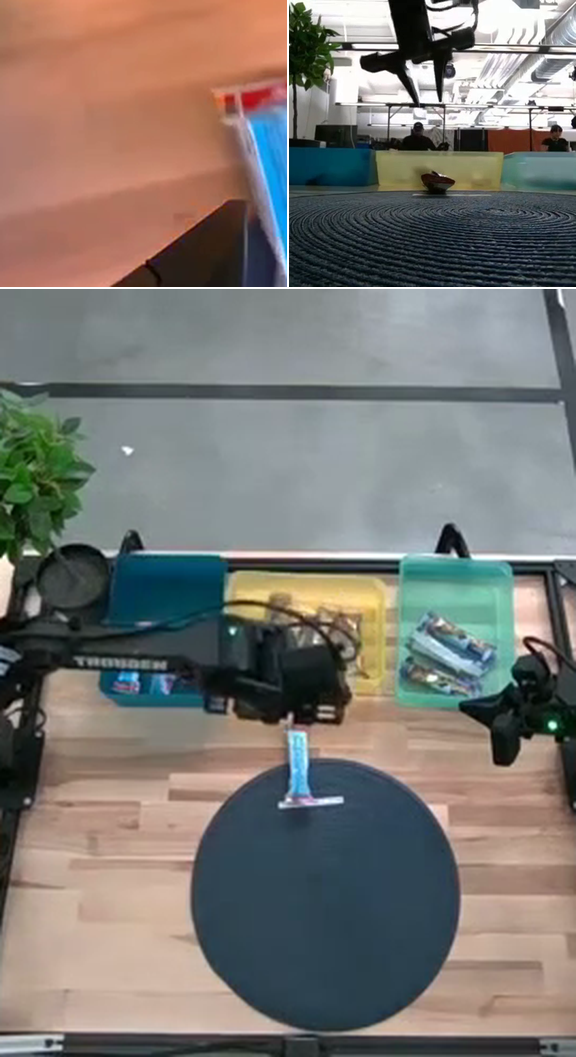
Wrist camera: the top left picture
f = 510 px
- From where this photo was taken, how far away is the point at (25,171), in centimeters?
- Approx. 24.9 cm
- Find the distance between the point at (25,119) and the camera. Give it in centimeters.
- Approx. 24.6 cm
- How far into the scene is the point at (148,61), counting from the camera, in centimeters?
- Approx. 23.8 cm
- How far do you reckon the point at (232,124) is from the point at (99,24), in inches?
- Approx. 2.9 in
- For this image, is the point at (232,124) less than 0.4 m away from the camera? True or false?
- True
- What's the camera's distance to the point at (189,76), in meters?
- Approx. 0.238 m
